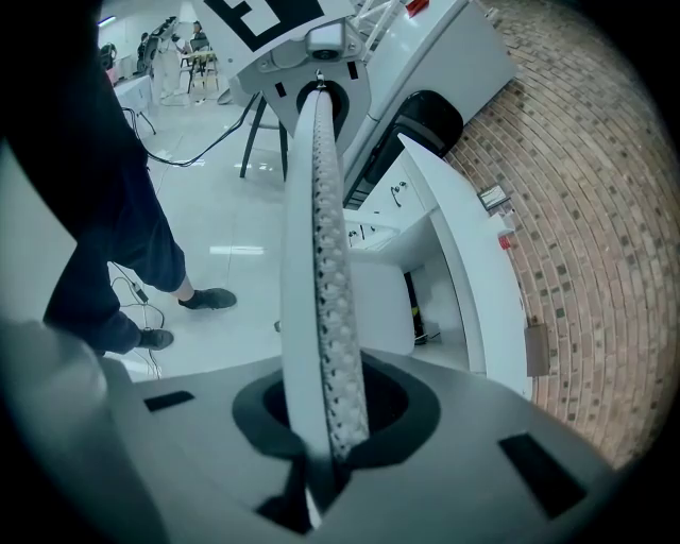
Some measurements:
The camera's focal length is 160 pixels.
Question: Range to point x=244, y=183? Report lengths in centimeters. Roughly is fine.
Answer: 94

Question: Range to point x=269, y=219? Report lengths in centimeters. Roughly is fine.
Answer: 93

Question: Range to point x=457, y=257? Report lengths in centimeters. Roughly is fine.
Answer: 38

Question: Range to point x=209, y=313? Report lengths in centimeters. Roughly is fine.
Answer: 63

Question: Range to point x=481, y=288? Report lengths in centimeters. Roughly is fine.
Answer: 31

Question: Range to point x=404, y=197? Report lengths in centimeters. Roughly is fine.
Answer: 55

